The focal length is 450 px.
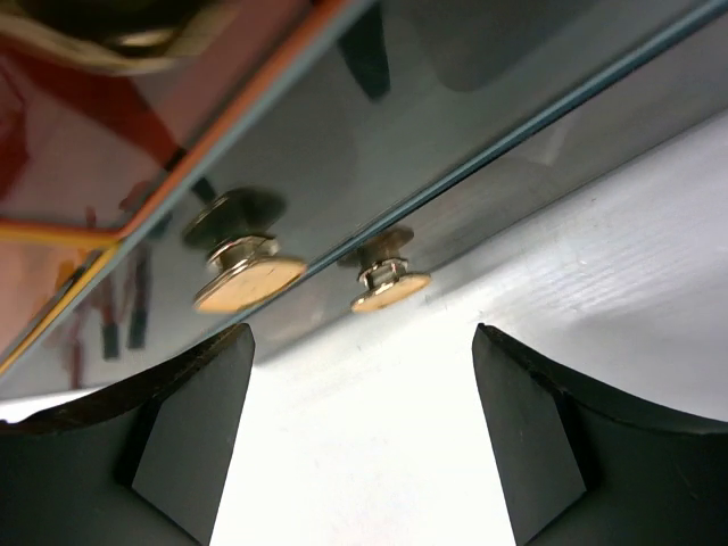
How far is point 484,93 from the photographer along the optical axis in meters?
0.111

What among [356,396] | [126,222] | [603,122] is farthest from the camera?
[356,396]

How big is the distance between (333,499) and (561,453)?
230 millimetres

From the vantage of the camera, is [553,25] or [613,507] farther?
[553,25]

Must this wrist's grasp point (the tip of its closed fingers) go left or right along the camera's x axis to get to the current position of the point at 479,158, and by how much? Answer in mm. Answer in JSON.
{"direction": "right", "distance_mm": 38}

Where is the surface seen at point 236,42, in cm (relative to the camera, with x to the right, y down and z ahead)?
(-2.1, -3.8, 7.4)

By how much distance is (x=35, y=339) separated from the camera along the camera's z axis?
16.0 centimetres

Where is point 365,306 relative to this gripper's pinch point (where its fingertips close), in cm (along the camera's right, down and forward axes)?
(0.3, -0.4, 6.2)

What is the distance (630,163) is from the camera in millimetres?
188

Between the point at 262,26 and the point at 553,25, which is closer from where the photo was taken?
the point at 262,26

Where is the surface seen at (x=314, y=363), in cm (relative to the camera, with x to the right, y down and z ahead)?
(-3.0, 6.0, 29.4)

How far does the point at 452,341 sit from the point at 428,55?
0.551ft

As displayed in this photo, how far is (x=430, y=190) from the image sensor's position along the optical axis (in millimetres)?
152

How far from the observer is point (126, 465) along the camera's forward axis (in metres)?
0.073

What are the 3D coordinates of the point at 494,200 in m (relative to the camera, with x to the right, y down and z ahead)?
(0.054, -0.028, 0.179)

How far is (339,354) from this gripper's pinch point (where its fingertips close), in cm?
13.7

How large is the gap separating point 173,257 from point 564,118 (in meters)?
0.127

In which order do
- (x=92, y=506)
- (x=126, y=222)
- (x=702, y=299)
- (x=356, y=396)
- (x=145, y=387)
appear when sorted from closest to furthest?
(x=92, y=506) → (x=145, y=387) → (x=126, y=222) → (x=702, y=299) → (x=356, y=396)

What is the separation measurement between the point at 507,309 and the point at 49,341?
19.5 cm

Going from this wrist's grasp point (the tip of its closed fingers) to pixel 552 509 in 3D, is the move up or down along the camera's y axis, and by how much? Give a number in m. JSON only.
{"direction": "down", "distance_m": 0.025}

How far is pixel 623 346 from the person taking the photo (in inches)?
7.34

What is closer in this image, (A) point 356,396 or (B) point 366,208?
(B) point 366,208

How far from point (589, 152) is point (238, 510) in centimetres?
33.0

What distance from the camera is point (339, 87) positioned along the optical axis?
92 mm

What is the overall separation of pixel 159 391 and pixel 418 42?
0.086 m

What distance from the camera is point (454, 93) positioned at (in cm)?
10.7

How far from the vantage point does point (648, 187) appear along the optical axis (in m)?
0.184
